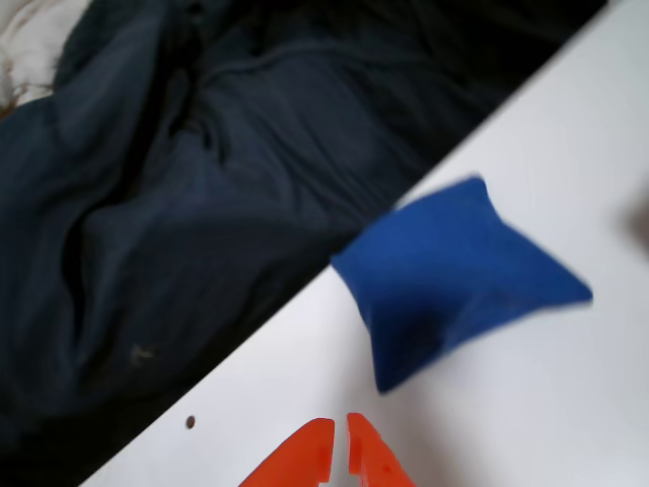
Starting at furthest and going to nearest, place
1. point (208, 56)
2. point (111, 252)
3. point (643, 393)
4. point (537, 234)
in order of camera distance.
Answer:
point (208, 56)
point (111, 252)
point (537, 234)
point (643, 393)

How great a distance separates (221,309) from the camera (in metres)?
0.310

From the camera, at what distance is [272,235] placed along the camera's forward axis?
0.303 meters

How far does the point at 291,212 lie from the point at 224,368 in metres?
0.141

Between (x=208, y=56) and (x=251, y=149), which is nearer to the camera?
(x=251, y=149)

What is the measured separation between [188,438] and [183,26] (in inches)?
17.35

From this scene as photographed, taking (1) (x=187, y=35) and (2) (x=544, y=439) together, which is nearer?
(2) (x=544, y=439)

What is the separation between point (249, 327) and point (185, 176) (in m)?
0.147

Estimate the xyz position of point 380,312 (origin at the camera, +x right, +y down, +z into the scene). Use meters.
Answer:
(0.028, 0.030, 0.168)

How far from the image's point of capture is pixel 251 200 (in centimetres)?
29.7

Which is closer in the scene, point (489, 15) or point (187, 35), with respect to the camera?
point (489, 15)

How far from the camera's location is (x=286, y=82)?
0.326m

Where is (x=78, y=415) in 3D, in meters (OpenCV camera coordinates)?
(-0.238, 0.162, 0.342)

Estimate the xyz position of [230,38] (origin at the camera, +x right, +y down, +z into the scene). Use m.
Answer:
(-0.102, -0.234, 0.391)

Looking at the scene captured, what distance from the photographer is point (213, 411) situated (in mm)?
206

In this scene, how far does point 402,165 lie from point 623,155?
7.42 inches

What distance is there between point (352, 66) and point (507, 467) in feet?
1.065

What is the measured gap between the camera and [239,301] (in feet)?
1.026

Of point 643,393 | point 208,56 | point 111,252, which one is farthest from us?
point 208,56

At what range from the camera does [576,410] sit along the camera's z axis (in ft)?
0.444

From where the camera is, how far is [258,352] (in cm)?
20.8

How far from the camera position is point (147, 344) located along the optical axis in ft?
0.999

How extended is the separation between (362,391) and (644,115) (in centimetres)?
19.0
